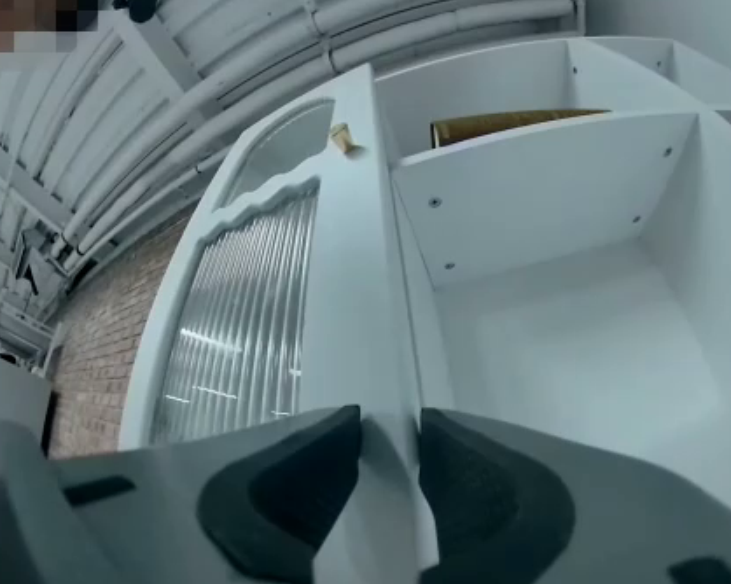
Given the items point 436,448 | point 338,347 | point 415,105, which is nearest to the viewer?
point 436,448

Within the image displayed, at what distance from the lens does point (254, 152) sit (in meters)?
0.389

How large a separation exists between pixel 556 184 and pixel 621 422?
0.309 metres

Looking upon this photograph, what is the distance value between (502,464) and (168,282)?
1.149 ft

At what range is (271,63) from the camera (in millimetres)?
1049

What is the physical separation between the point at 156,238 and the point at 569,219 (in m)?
1.864

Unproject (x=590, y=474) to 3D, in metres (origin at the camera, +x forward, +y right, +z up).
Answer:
(0.045, 0.054, -0.047)

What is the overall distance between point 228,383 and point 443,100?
1.818 ft

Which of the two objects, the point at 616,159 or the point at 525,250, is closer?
the point at 616,159

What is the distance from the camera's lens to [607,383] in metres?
0.254

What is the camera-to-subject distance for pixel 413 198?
266 millimetres

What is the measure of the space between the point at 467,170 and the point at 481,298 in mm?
214

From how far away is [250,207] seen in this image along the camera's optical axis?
0.268 meters

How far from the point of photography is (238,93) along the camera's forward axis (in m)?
1.165

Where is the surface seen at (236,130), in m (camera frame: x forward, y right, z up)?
(1.046, -0.602, 0.730)

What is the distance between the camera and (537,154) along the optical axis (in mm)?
213

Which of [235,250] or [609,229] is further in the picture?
[609,229]

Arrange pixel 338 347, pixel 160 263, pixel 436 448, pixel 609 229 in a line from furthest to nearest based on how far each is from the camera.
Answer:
1. pixel 160 263
2. pixel 609 229
3. pixel 338 347
4. pixel 436 448

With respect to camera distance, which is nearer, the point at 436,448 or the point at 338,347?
the point at 436,448

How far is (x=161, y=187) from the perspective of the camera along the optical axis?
1.269m

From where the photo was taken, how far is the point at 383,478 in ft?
0.358

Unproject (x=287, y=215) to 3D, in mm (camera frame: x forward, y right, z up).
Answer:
(243, -74, 72)

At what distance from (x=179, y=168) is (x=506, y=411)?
5.439ft
